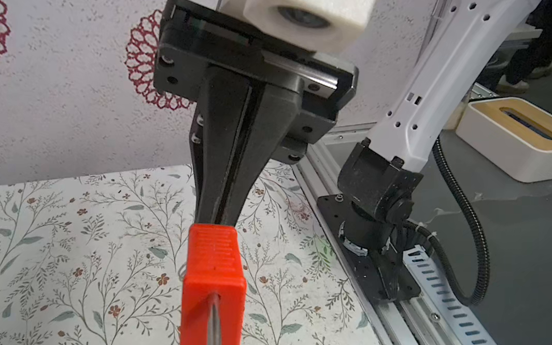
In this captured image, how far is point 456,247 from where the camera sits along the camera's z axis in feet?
1.856

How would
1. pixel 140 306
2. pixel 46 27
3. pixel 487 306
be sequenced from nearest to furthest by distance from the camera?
1. pixel 140 306
2. pixel 487 306
3. pixel 46 27

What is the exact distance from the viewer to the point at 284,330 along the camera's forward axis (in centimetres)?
42.5

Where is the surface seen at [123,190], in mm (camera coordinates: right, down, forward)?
(-281, 30, 601)

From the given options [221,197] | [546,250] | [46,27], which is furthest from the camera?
[546,250]

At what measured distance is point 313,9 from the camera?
104 mm

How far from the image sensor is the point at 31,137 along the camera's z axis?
618mm

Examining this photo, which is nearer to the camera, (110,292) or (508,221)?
(110,292)

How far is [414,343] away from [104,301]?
1.291 feet

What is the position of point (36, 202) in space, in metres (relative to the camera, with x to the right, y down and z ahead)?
(-0.425, 0.048, 0.552)

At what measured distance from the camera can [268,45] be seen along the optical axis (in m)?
0.178

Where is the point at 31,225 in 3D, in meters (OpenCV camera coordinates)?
(-0.406, 0.080, 0.511)

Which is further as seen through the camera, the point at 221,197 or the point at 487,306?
the point at 487,306

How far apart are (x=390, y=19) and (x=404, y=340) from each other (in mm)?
540

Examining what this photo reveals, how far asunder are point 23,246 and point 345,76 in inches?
20.97

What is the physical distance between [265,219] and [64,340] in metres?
0.335

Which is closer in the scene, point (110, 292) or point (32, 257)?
point (110, 292)

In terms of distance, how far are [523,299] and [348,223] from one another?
235 millimetres

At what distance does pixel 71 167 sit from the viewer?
67.4cm

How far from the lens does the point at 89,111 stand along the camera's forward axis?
2.074ft

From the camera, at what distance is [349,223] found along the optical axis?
1.711ft

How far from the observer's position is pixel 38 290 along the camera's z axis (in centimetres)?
42.1

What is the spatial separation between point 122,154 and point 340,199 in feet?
1.448
